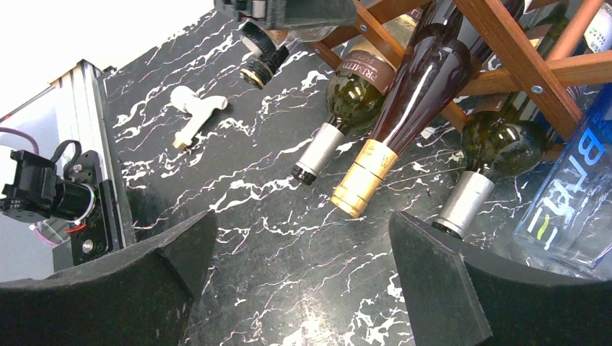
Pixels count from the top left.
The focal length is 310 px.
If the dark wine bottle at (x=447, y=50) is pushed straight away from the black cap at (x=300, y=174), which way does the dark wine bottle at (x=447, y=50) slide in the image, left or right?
Right.
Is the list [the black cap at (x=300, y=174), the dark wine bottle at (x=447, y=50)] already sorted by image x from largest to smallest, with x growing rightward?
No.
